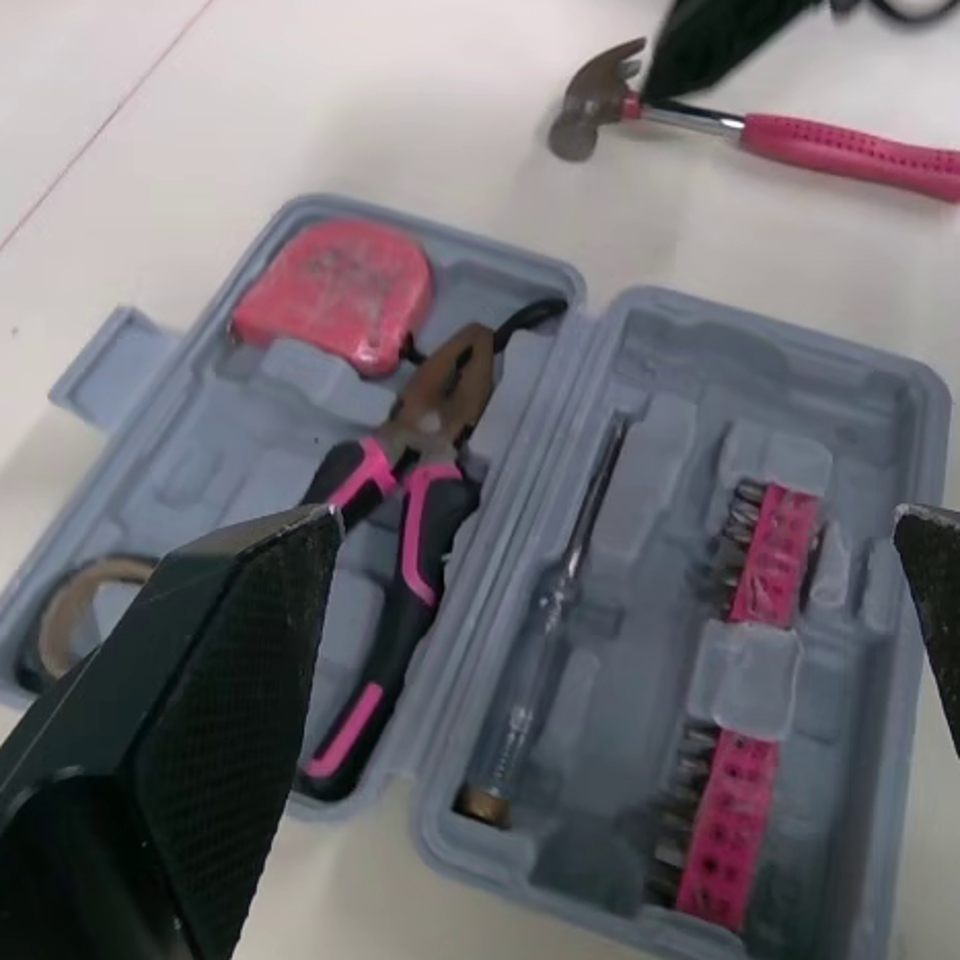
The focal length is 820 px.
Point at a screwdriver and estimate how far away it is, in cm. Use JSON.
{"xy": [519, 712], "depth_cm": 22.2}
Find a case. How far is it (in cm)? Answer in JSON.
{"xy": [218, 424], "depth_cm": 26.3}
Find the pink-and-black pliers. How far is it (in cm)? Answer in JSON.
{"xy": [410, 455], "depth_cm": 25.8}
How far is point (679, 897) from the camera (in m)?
0.20
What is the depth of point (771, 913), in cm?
20.6
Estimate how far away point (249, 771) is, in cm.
7.2
